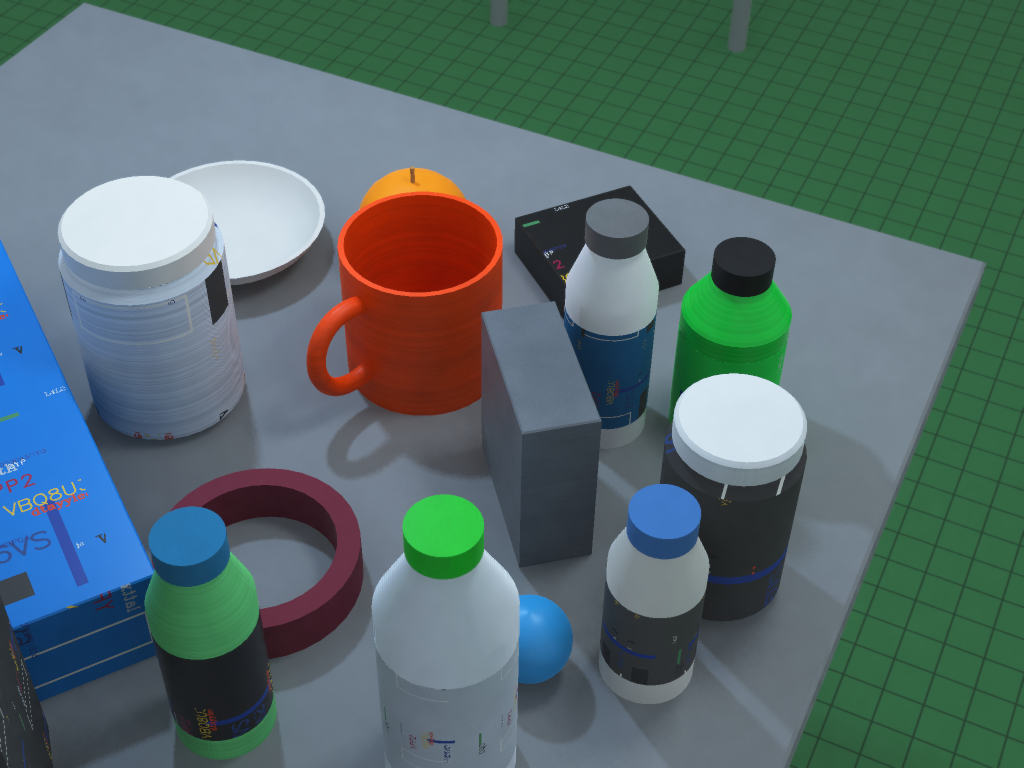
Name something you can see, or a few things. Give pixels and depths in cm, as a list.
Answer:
- box (539,433): 67.6 cm
- bottle (654,597): 63.2 cm

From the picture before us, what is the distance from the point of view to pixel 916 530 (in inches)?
66.12

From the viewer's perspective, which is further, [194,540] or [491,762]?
[491,762]

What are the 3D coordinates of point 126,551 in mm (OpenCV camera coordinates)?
(-172, 75, 675)

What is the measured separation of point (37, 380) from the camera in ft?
2.464

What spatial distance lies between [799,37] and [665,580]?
1.922 meters

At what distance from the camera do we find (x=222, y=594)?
23.60 inches

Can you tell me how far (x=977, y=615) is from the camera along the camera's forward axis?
1597 mm

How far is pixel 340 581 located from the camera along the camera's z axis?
0.704m

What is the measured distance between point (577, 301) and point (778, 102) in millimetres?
1623

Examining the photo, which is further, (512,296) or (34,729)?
(512,296)

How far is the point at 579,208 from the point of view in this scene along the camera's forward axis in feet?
2.951

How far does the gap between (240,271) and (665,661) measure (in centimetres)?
37.2

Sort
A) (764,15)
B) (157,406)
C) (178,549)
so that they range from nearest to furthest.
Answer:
(178,549)
(157,406)
(764,15)

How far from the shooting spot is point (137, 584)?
26.14 inches

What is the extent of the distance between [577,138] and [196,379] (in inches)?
58.83

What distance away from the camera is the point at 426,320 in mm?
766

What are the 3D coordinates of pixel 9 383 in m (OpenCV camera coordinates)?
(-0.248, 0.000, 0.749)
